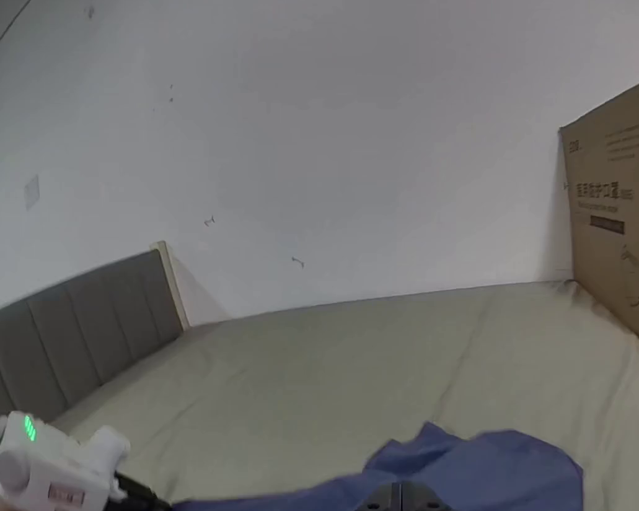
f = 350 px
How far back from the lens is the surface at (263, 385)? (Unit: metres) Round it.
approximately 0.68 metres
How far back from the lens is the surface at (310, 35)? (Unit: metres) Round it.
approximately 1.12 metres
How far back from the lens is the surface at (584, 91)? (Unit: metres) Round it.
approximately 0.85 metres
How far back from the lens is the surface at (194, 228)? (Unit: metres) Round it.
approximately 1.40 metres
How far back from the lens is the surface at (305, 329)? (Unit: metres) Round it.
approximately 0.99 metres
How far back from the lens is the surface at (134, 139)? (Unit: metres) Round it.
approximately 1.45 metres
